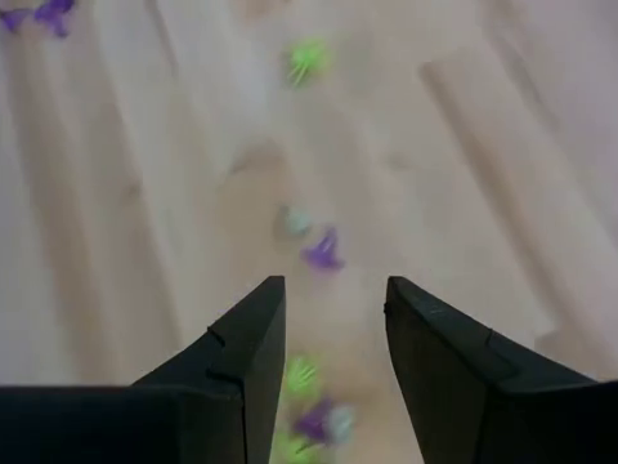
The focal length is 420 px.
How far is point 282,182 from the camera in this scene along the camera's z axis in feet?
0.774

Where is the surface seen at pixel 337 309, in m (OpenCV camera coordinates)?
(0.015, 0.040, 0.214)

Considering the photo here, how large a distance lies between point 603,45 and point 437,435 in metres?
0.233

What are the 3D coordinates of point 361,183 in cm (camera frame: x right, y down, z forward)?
(2.8, -2.6, 22.6)

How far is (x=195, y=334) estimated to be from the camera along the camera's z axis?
0.226 meters

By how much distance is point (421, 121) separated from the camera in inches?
8.94

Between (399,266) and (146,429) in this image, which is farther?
(399,266)

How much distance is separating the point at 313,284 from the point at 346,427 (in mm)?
71

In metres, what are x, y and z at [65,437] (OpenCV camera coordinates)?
(-0.020, 0.017, 0.034)

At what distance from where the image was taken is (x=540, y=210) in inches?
8.07

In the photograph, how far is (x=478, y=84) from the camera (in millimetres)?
225

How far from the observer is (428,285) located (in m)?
0.208

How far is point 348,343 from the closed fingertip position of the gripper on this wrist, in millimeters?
107

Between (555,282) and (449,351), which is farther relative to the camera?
(555,282)

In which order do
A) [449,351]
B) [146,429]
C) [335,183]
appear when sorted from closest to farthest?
[146,429] < [449,351] < [335,183]

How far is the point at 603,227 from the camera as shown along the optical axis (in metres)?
0.198

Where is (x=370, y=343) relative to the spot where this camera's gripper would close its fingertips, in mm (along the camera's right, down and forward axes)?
(21, 37, 98)

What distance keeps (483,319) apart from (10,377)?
266 millimetres

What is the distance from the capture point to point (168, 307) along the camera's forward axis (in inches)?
9.16

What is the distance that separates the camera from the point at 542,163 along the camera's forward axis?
210mm

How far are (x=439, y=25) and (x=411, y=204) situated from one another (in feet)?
0.353

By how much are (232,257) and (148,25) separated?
17.5 cm

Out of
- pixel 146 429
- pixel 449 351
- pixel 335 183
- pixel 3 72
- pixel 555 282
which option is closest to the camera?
pixel 146 429

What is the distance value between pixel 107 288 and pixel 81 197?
6.2 centimetres

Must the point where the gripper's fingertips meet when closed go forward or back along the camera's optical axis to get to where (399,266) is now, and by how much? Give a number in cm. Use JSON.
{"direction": "forward", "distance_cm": 10.3}

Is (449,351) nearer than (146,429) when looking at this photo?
No

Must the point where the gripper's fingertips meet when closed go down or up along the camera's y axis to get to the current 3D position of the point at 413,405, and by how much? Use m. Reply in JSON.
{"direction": "down", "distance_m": 0.019}
